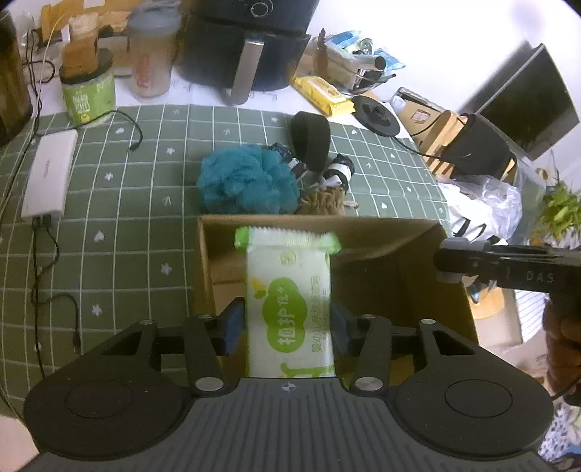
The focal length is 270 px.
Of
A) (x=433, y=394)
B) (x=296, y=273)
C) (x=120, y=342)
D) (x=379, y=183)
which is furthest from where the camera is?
(x=379, y=183)

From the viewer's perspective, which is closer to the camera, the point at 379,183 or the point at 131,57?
the point at 131,57

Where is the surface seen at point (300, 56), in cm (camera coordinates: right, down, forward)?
(2.5, -39.0, 47.3)

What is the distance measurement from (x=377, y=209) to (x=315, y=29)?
661 millimetres

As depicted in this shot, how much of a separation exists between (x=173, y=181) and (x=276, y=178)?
0.164m

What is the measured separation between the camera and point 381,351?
0.075 metres

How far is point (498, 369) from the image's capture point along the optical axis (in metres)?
0.054

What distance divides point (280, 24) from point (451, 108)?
1.057 meters

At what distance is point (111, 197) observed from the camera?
32.2 centimetres

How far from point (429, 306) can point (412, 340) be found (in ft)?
0.784

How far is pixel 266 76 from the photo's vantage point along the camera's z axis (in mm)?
476

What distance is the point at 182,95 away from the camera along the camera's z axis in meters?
0.445

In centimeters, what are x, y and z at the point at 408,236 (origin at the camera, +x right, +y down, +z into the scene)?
(14.1, -0.6, 29.4)

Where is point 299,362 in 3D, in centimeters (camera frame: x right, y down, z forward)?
(0.5, 6.0, 12.5)

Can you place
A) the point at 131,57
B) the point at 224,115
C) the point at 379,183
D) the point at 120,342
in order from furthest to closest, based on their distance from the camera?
the point at 379,183, the point at 224,115, the point at 131,57, the point at 120,342

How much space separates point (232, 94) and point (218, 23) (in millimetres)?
149

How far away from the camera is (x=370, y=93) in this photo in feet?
2.302

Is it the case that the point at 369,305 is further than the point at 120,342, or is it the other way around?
the point at 369,305

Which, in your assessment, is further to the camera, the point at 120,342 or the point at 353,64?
the point at 353,64

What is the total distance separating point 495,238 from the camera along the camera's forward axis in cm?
75.2

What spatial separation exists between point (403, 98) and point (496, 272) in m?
1.095

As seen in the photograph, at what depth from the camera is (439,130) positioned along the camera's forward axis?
60.1 centimetres

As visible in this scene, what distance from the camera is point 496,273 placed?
0.139m
